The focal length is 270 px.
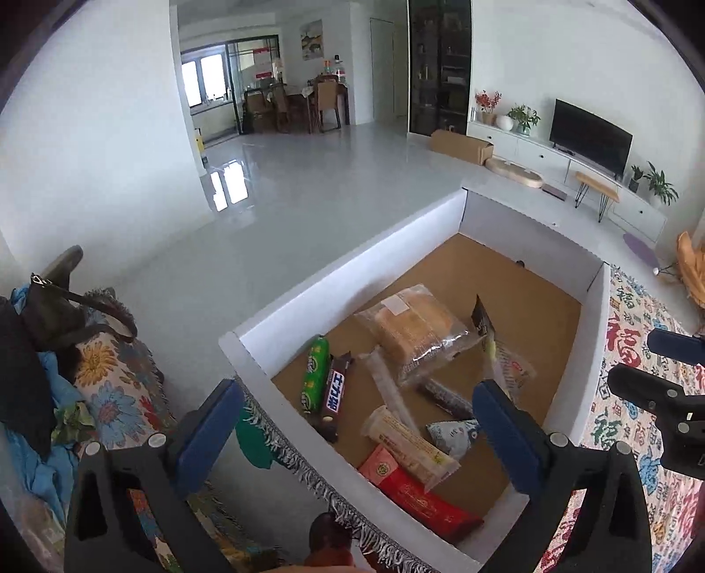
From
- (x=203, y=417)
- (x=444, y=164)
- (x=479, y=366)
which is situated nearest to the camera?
(x=203, y=417)

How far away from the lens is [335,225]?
157.1 cm

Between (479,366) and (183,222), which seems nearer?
(479,366)

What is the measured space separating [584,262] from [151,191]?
190.2cm

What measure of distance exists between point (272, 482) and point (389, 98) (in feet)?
14.412

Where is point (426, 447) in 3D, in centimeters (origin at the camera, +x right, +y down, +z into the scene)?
(6.6, 13.4, 22.3)

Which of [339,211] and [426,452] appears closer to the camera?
[426,452]

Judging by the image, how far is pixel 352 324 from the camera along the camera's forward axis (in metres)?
0.367

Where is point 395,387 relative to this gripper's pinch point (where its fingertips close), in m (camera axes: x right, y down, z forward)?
(0.044, 0.061, 0.168)

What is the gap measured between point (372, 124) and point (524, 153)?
250.4 cm

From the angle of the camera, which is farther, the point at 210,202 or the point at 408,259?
the point at 210,202

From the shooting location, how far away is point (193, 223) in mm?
1533

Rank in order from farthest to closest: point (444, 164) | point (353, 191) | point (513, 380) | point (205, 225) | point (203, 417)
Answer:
point (444, 164), point (353, 191), point (205, 225), point (513, 380), point (203, 417)

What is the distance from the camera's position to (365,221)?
5.240ft

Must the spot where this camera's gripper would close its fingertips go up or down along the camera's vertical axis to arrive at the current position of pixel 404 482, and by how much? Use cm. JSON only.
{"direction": "down", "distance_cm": 13.4}

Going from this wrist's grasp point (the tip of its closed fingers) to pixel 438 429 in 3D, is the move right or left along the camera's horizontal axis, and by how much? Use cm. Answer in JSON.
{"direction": "right", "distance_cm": 8.6}

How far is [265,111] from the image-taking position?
350.2cm

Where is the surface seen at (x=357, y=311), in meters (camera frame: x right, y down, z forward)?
(0.001, 0.011, 0.382)

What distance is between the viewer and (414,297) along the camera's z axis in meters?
0.326

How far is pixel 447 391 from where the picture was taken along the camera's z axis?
0.282 meters

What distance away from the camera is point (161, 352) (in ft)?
3.151

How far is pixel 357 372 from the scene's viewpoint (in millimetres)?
319

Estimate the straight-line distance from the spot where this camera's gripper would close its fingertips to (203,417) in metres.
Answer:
0.077

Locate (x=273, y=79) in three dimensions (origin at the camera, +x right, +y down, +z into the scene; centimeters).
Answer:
(-146.4, -393.0, 340.2)

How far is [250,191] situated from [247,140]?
2349mm

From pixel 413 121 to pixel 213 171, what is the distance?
8.112ft

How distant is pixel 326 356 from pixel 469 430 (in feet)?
0.603
